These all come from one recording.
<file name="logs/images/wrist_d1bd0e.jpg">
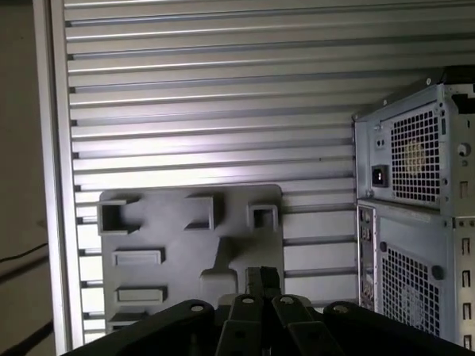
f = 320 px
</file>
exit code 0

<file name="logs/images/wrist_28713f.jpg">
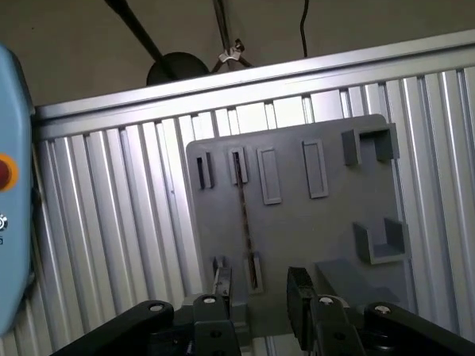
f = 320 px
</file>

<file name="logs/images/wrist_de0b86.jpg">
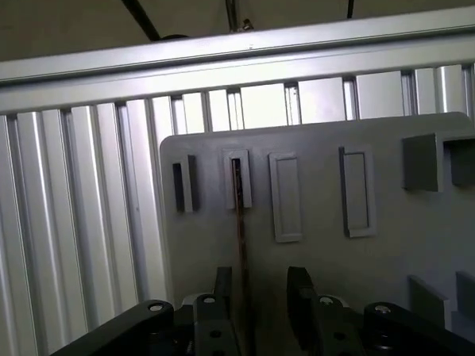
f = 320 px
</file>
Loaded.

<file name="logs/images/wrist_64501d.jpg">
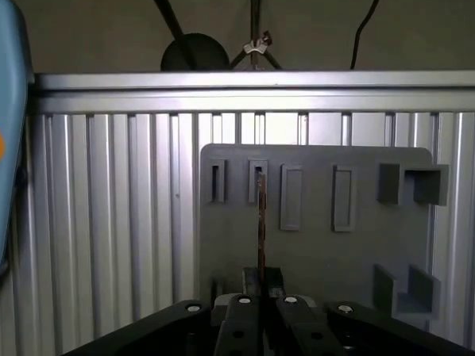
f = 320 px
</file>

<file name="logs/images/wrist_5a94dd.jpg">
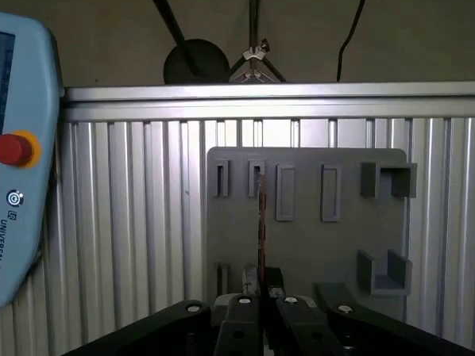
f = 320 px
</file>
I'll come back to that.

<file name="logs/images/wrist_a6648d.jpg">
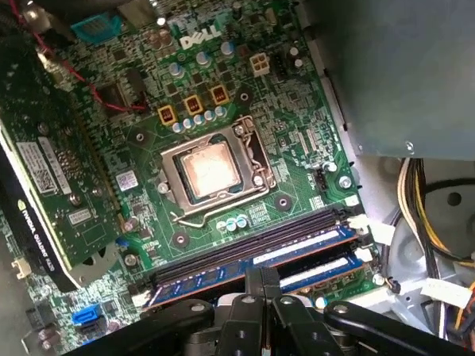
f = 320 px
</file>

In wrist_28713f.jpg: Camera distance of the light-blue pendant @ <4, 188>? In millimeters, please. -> around 299 mm
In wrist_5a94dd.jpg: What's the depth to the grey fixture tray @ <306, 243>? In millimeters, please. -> around 331 mm
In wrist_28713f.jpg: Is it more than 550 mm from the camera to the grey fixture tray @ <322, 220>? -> no
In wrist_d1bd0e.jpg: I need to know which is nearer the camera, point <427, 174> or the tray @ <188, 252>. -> point <427, 174>
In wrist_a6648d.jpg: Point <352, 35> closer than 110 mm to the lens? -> no
